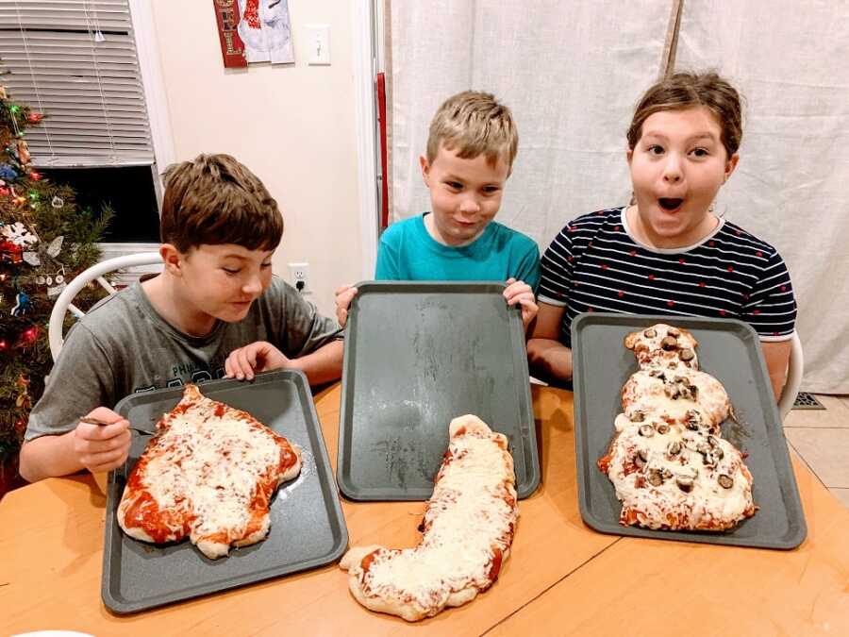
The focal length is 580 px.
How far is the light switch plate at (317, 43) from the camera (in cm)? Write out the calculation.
Edges: (317, 25), (319, 65)
Actual size: about 15.8 cm
Apparent size = sqrt((319 - 317)^2 + (65 - 25)^2) = 40 px
Distance = focal length * actual size / apparent size = 580 * 15.8 / 40 = 229.1 cm
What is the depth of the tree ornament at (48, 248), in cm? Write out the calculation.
Edges: (22, 258), (63, 239)
Actual size: about 15.9 cm
Apparent size = sqrt((63 - 22)^2 + (258 - 239)^2) = 45 px
Distance = focal length * actual size / apparent size = 580 * 15.9 / 45 = 204.9 cm
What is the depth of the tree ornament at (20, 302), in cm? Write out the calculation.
Edges: (20, 290), (20, 316)
Actual size: about 8.5 cm
Apparent size = 316 - 290 = 26 px
Distance = focal length * actual size / apparent size = 580 * 8.5 / 26 = 189.6 cm
